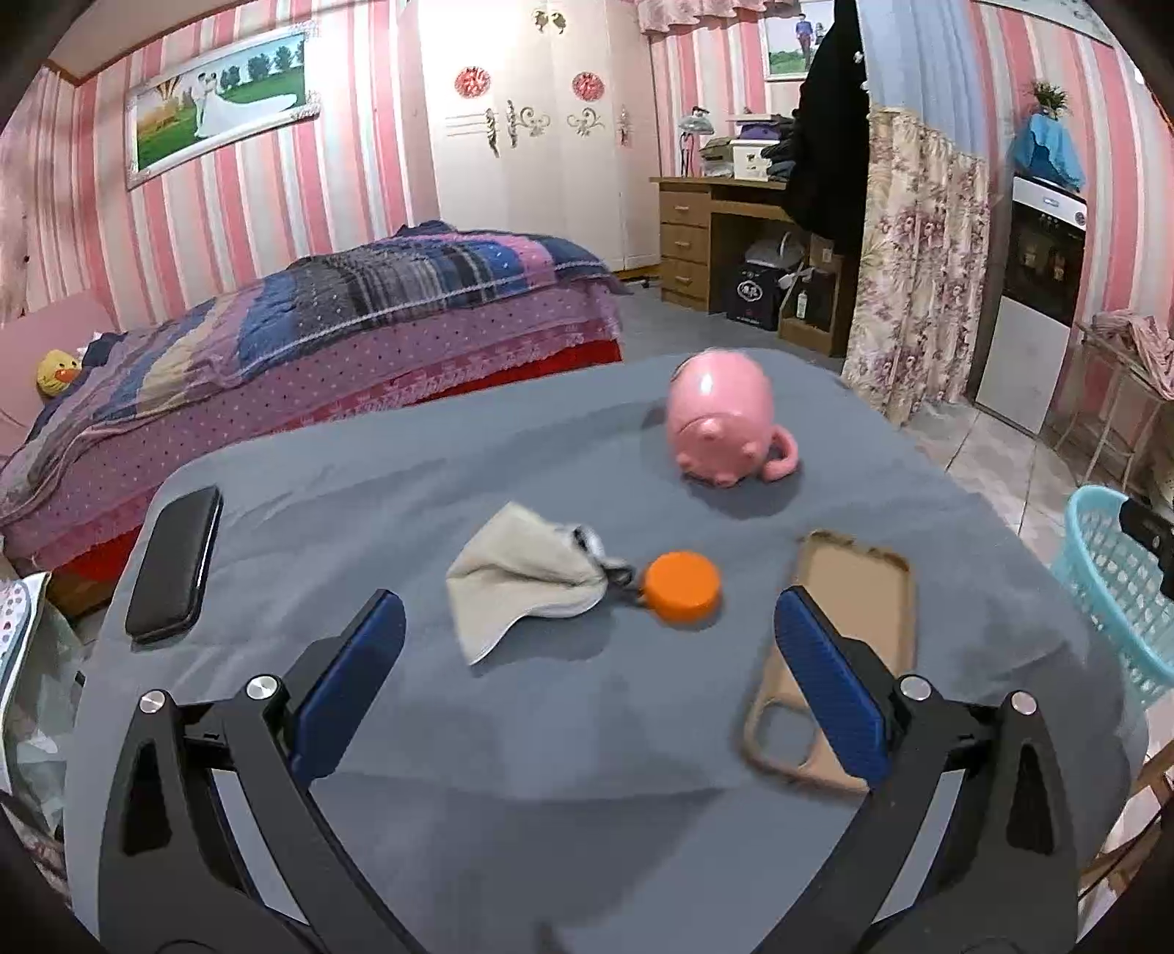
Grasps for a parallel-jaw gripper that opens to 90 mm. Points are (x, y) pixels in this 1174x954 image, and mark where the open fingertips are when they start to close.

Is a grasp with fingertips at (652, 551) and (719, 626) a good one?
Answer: Yes

